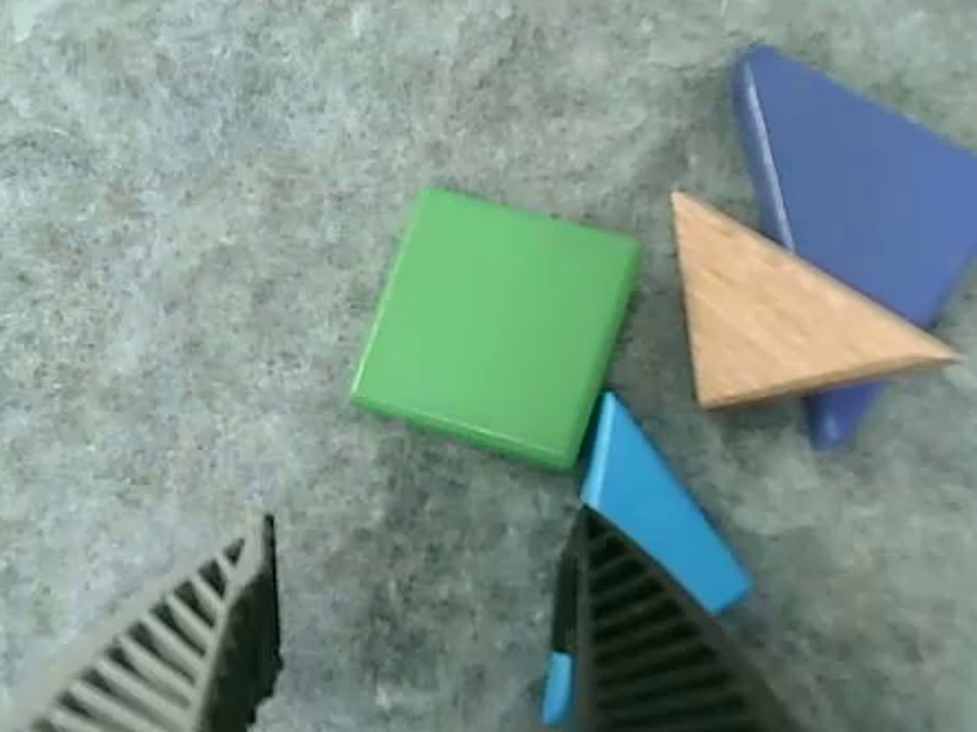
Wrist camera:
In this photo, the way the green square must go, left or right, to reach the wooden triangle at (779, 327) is right.
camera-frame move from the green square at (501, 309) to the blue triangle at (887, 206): 5 centimetres right, 1 centimetre up and 0 centimetres back
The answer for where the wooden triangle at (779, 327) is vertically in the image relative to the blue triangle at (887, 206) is down.
